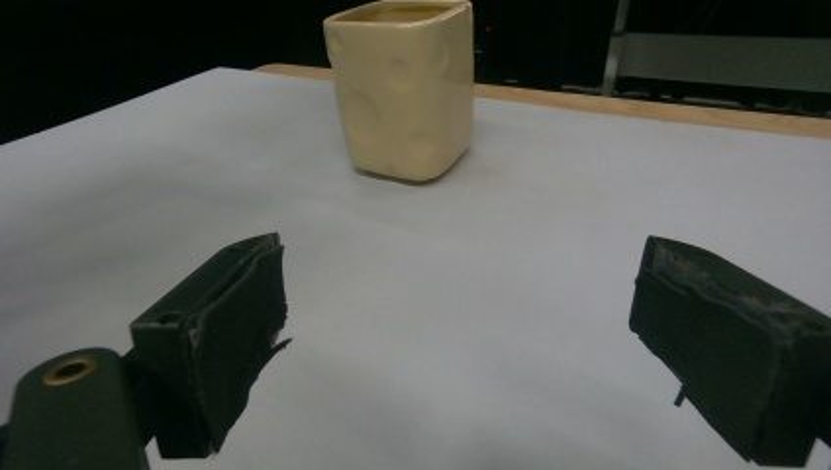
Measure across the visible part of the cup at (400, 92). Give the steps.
Real size ~ 9.9 cm
Endpoints: (336, 92), (473, 92)
Size in the image = 473 - 336 = 137 px
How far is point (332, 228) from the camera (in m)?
0.28
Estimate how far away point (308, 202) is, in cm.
30.8
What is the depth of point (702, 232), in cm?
24.5
